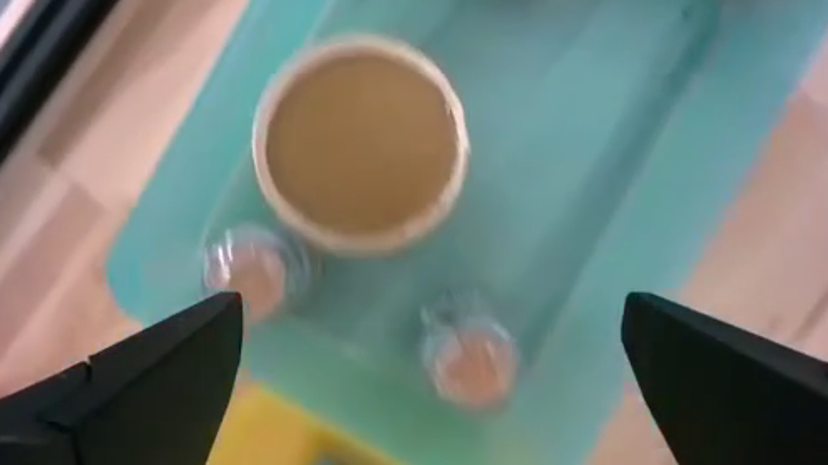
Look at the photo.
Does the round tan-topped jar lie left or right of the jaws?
left

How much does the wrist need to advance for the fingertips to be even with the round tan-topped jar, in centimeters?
5.1

